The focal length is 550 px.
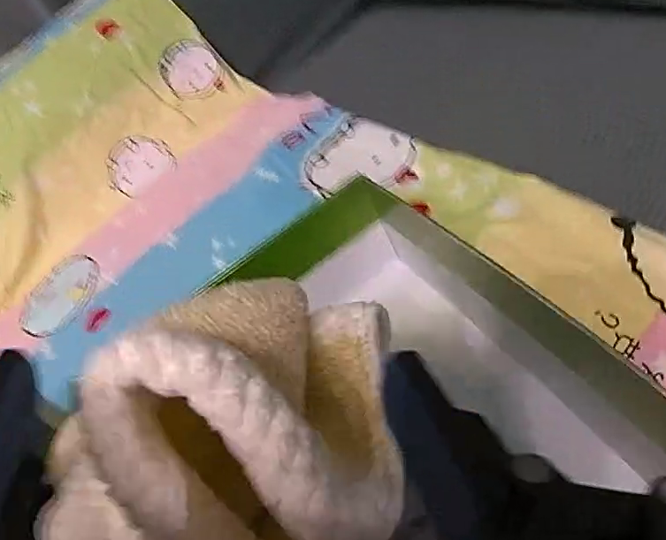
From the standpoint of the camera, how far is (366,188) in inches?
11.69

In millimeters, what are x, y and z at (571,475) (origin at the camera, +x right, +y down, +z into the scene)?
(106, 88, 206)

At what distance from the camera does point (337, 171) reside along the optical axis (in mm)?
435

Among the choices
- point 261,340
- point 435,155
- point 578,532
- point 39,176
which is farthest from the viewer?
point 39,176

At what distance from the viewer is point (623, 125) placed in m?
0.341

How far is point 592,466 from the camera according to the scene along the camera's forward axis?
0.204m

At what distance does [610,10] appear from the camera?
431 millimetres

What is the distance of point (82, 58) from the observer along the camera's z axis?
54.2cm

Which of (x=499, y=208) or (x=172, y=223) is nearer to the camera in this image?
(x=499, y=208)

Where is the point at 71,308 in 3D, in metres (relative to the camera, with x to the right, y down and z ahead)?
(-0.240, 0.040, 0.461)

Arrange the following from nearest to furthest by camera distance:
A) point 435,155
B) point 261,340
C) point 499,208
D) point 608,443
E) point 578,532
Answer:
point 578,532 → point 261,340 → point 608,443 → point 499,208 → point 435,155

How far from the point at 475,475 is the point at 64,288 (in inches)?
19.88

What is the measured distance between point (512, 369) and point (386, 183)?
19.2 cm

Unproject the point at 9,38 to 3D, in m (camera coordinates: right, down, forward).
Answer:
(-0.616, -0.452, 0.849)

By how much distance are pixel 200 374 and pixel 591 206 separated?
268mm

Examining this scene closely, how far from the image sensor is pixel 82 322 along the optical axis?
17.27 inches

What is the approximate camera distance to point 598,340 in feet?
0.556

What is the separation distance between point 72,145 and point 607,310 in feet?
1.791

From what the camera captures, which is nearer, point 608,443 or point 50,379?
point 608,443

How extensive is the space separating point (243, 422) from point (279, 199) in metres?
0.340

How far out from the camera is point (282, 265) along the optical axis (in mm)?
299

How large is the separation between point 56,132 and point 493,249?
0.482m

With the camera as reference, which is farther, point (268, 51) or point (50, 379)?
point (268, 51)
